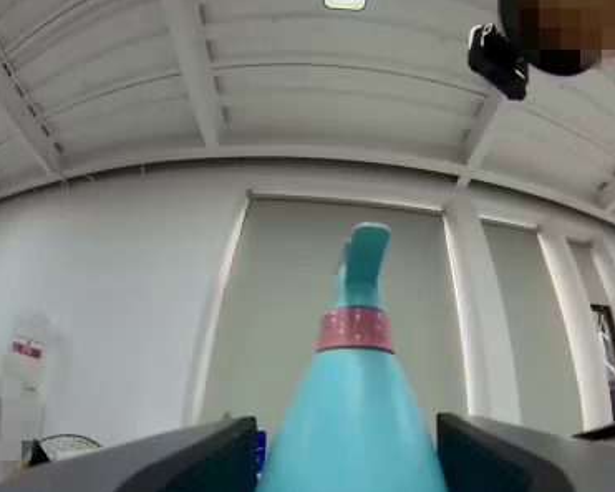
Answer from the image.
What's the depth to point column 524, row 305?
=> 1.32 meters
How far is point column 498, row 366 from where the picture was taken?
=> 0.98 meters
What depth would a depth sensor at the camera report for point column 433, row 337?
=> 1.27 meters
Range to point column 433, row 154?
=> 1.69 meters
From the camera's point of view, is point column 551, row 274 more than 1 meter away?
=> Yes
what depth is point column 214, row 345 at
=> 1.31 meters
Guess how far point column 178, row 356 is from the lens.
=> 1.12 meters
